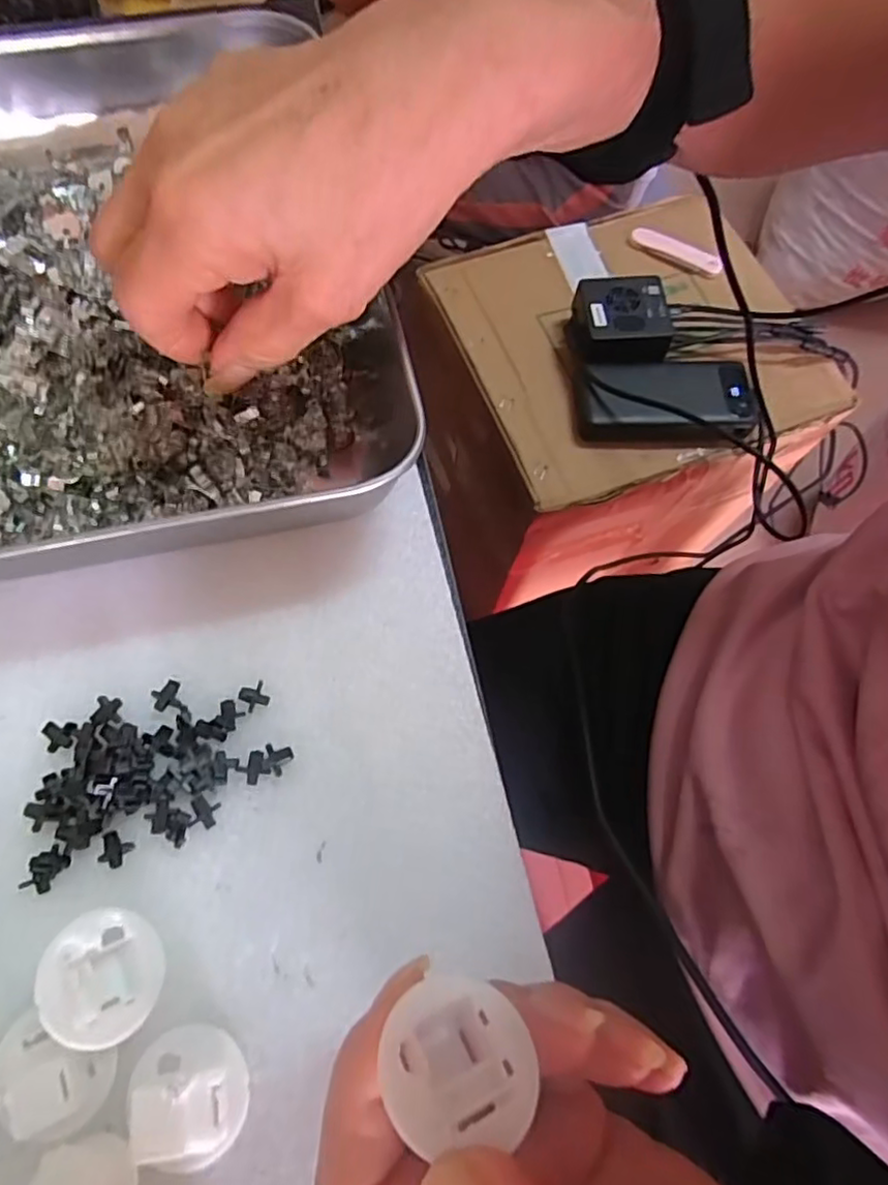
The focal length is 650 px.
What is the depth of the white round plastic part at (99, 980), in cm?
18.2
